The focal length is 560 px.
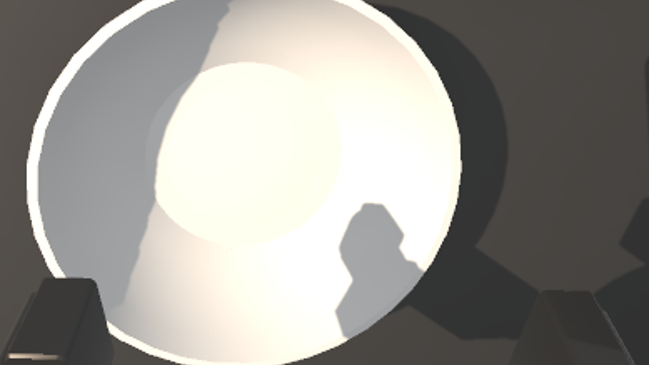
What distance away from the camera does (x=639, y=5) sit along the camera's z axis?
0.744 ft

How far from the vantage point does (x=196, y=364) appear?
20.2cm

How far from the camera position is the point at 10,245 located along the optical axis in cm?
20.9

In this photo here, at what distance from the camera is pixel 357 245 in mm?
222

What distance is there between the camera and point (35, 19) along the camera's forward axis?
0.179m

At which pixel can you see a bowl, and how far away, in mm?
[246,170], 214 mm

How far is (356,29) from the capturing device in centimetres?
17.4

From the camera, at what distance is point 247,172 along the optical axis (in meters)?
0.214
